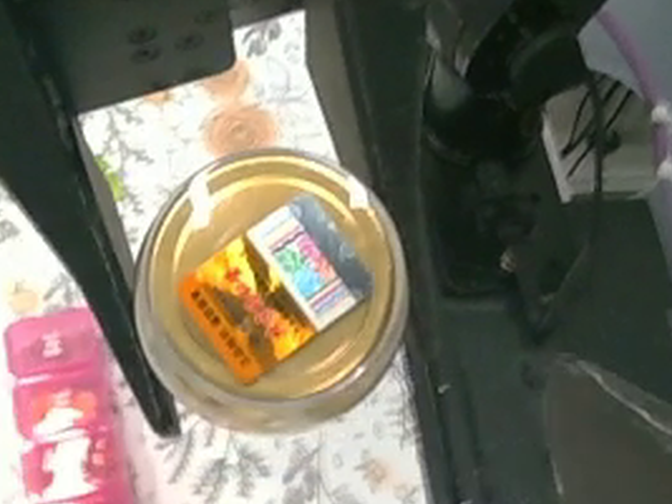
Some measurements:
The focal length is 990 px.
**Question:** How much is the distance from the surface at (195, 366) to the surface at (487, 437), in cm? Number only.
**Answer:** 32.1

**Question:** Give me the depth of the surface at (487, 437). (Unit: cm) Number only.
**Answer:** 44.7

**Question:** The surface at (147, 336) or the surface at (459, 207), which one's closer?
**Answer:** surface at (147, 336)

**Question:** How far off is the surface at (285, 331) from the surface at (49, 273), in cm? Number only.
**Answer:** 34.8

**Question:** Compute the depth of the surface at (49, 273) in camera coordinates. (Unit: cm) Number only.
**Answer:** 46.8

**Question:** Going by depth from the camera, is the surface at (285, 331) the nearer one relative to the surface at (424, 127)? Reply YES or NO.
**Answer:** YES

